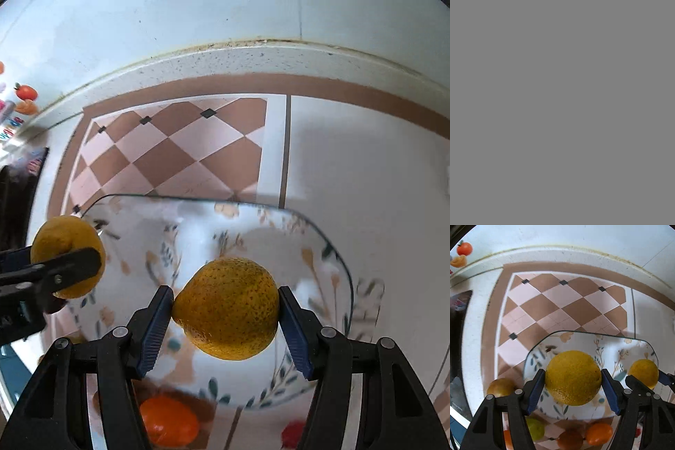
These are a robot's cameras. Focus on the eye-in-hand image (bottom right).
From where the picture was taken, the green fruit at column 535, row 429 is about thirteen centimetres away.
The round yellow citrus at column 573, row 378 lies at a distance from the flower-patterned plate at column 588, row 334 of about nine centimetres.
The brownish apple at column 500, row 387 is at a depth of thirteen centimetres.
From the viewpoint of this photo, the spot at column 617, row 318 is twenty centimetres away.
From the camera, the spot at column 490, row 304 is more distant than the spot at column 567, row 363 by ten centimetres.
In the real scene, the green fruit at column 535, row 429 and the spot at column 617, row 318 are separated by twenty-seven centimetres, point to point.
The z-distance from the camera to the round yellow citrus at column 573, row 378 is nine centimetres.
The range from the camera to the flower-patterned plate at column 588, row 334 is sixteen centimetres.
